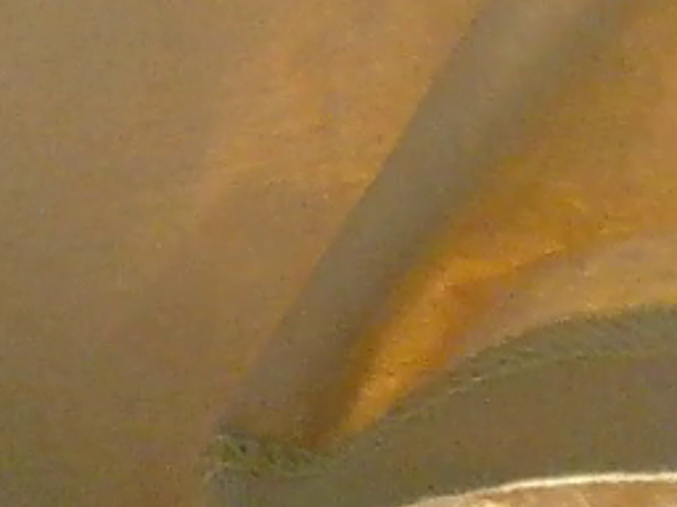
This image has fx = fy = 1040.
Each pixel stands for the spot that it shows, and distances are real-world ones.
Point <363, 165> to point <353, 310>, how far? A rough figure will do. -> 35 mm.
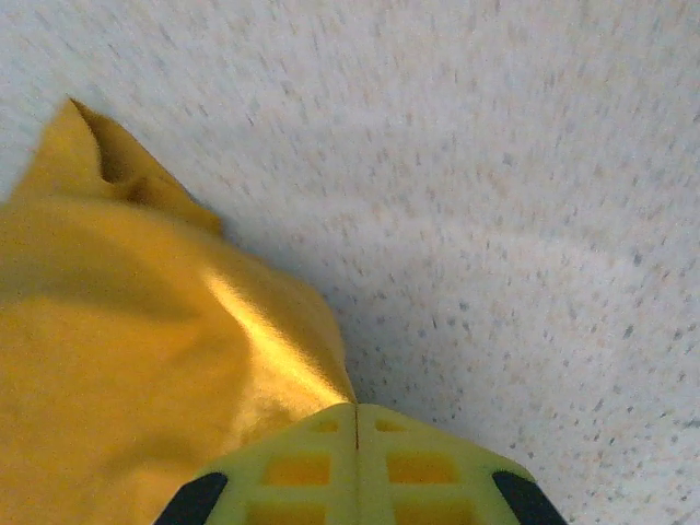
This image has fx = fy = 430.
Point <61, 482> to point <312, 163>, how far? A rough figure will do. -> 159 mm.
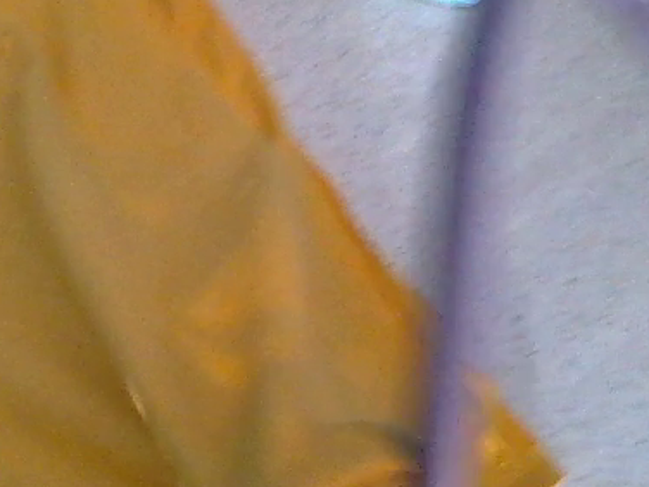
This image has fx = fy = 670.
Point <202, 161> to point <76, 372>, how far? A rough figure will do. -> 137 mm.
